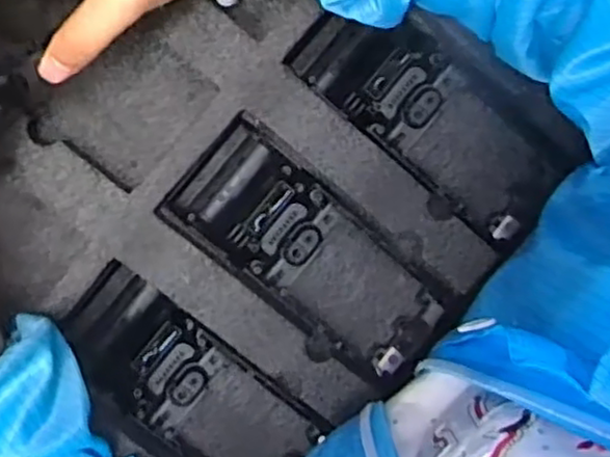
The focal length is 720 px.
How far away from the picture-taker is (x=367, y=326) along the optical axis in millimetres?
472

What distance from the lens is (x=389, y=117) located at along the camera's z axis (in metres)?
0.46

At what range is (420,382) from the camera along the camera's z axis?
1.311ft

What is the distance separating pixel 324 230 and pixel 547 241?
0.459 feet

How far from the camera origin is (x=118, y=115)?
44.0 cm

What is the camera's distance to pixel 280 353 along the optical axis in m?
0.44

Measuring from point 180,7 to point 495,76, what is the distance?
7.66 inches

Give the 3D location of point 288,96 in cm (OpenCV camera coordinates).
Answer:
(-1.0, -7.8, 42.4)

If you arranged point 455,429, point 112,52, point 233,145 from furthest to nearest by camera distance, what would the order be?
point 233,145, point 112,52, point 455,429

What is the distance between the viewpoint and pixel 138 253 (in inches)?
16.92

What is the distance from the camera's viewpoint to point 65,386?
1.334 feet

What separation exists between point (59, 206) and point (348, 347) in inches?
7.77

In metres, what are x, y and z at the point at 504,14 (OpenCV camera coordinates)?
(0.108, -0.117, 0.388)

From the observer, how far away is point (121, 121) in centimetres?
44.1

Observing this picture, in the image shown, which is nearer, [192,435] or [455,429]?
[455,429]

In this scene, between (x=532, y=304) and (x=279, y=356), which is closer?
(x=532, y=304)

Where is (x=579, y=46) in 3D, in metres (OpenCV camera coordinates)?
(0.135, -0.090, 0.350)

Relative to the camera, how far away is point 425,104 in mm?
451

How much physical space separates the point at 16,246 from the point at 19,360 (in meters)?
0.09

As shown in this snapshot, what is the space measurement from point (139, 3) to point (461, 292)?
0.848 feet

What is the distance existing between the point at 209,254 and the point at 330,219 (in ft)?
0.26

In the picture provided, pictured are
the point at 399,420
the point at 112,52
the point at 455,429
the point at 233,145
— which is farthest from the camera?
the point at 233,145

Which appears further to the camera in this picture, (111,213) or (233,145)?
(233,145)
